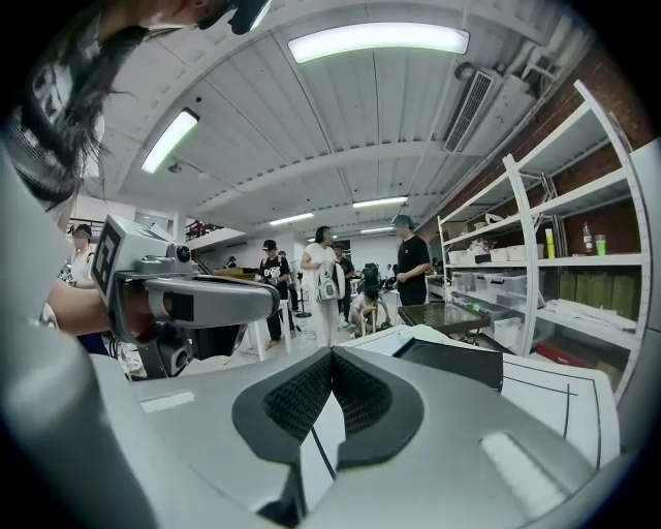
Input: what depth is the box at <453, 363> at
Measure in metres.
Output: 0.27 m
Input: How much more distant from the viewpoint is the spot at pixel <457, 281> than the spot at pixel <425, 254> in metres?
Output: 0.67 m
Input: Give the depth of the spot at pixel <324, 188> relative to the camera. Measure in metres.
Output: 3.23 m
